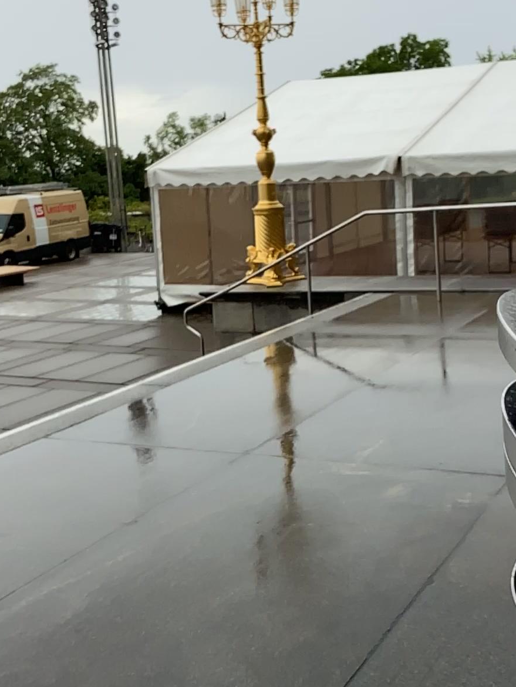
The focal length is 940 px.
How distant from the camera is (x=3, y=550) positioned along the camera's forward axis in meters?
3.77

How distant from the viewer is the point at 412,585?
3223 mm

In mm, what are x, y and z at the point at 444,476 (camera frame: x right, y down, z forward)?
(841, 597, 4276)

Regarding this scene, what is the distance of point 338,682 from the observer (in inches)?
106

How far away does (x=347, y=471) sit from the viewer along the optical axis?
4367 millimetres

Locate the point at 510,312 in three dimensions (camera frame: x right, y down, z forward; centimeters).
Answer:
(27, -3, 99)

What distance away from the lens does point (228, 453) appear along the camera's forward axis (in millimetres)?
4761

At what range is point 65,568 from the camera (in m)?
3.58

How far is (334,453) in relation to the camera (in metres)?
4.63

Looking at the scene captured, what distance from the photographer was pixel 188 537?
3775mm

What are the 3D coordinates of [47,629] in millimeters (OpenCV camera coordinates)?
(-680, 926, 3124)

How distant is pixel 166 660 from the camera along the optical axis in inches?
113
